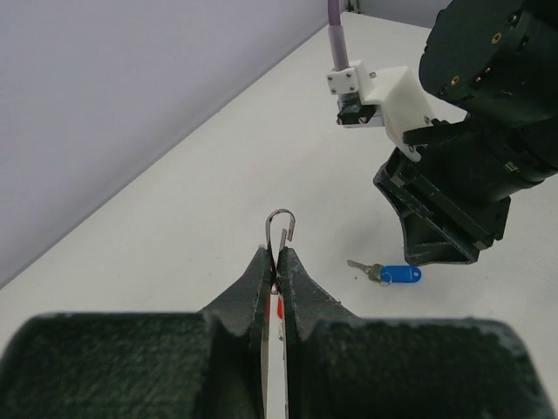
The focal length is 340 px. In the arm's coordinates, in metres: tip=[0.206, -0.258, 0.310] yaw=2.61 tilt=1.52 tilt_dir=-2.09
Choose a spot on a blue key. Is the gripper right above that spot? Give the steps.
Blue key: pixel (400, 275)
Where the gripper would land: (348, 382)
Offset right in the image ~ 0.077 m
Offset up in the image ~ 0.116 m
Image right, in the arm's axes = (cos(yaw), sin(yaw)) = (cos(2.61), sin(2.61)) = (-0.862, 0.507)
Image up, in the arm's axes = (-sin(yaw), cos(yaw)) = (-0.507, -0.862)
Move = offset right * image right + offset up * image up = 0.077 * (-0.862, 0.507) + 0.116 * (-0.507, -0.862) = (-0.125, -0.061) m
Goal = tip + move = (0.206, -0.258) + (-0.125, -0.061) = (0.081, -0.319) m
Distance to move = sqrt((-0.125)**2 + (-0.061)**2) = 0.139 m
Lined up (within 0.02 m)? 0.139 >= 0.02, so no
